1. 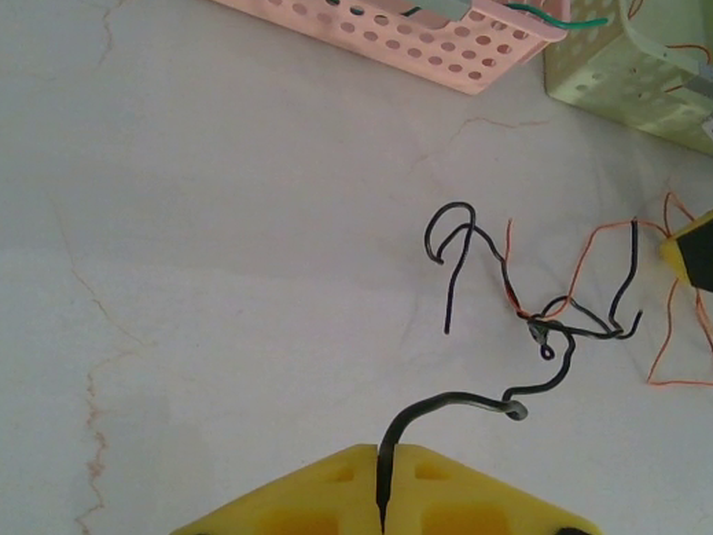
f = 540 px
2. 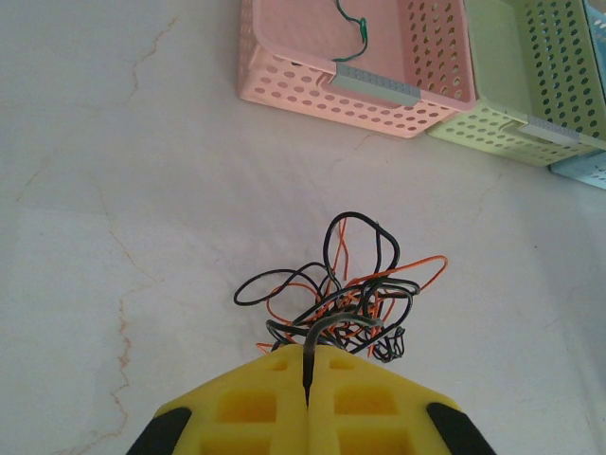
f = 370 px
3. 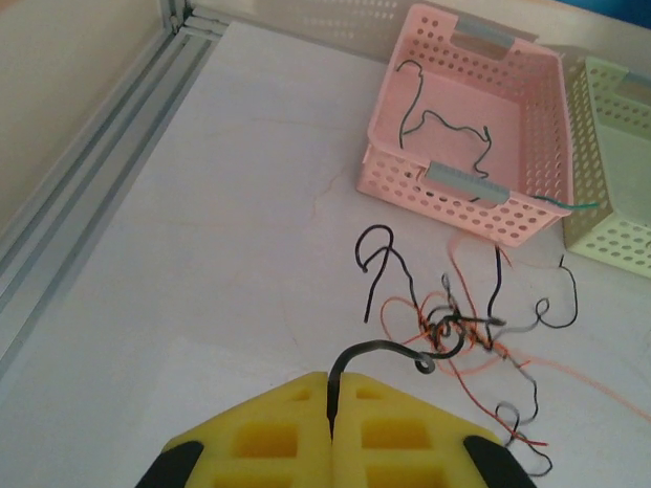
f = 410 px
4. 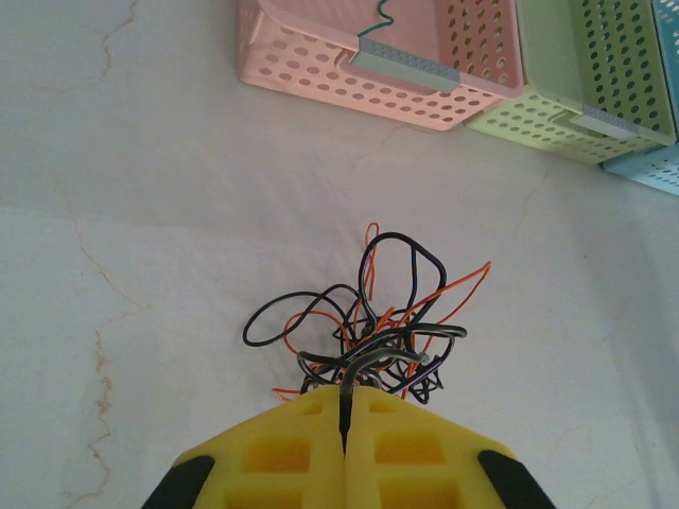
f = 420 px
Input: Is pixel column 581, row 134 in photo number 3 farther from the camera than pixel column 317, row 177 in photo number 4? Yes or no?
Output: Yes.
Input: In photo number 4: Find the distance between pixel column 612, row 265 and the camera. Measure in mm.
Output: About 454 millimetres.
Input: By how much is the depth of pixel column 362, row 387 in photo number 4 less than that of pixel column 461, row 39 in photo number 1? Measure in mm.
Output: 221 millimetres.
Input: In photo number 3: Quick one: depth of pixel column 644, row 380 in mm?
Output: About 395 millimetres.
